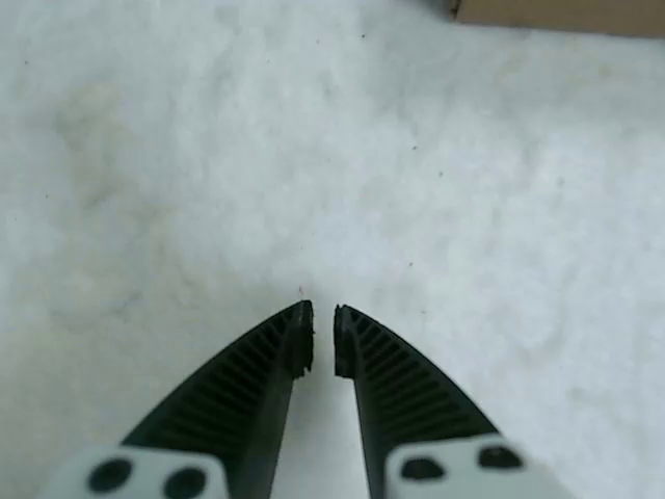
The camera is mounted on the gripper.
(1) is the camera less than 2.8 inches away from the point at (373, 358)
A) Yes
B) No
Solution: B)
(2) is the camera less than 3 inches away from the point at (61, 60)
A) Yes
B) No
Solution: B)
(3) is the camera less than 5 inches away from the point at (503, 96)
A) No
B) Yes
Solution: A)
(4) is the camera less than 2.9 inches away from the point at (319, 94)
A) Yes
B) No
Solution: B)
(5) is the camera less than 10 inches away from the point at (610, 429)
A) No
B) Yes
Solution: B)
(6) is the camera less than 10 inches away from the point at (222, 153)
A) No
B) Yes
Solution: B)
